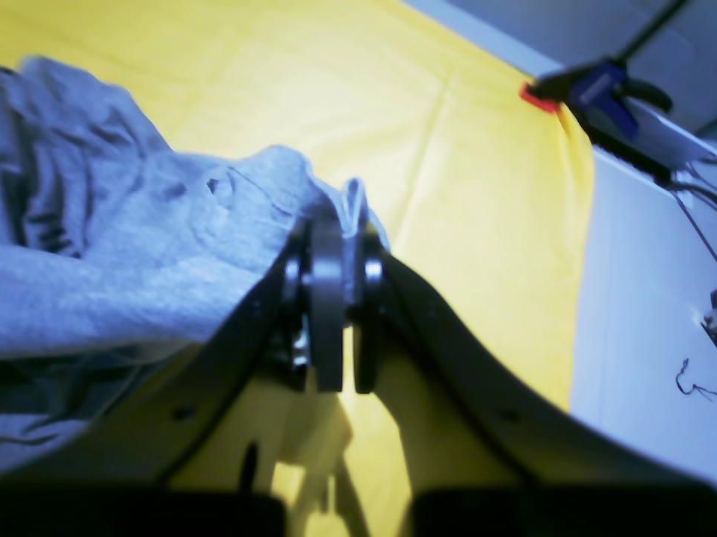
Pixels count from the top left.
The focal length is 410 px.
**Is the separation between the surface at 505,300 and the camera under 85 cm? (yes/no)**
Yes.

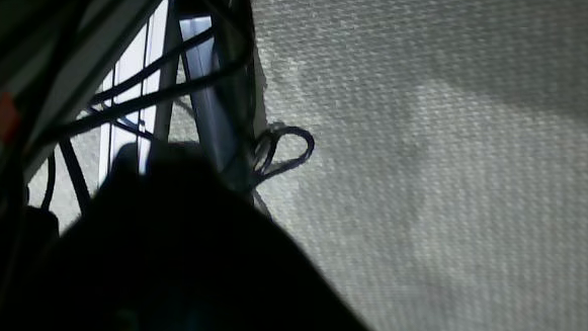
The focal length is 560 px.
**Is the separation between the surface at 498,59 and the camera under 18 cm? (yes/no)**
No.

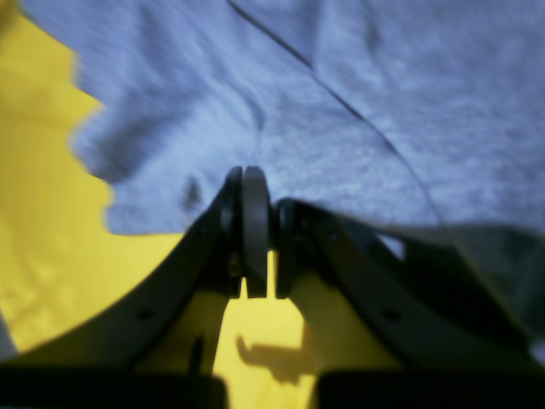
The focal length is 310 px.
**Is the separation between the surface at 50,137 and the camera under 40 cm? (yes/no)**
Yes.

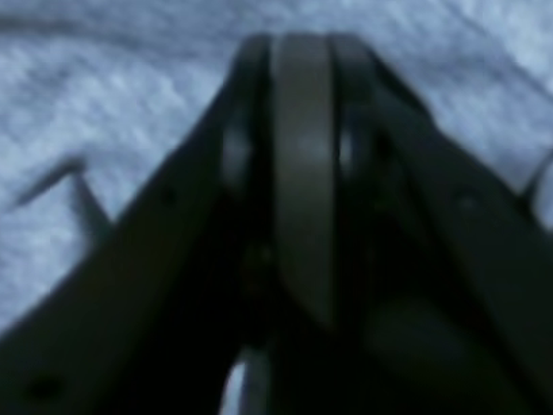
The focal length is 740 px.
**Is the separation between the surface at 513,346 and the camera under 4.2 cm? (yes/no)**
No.

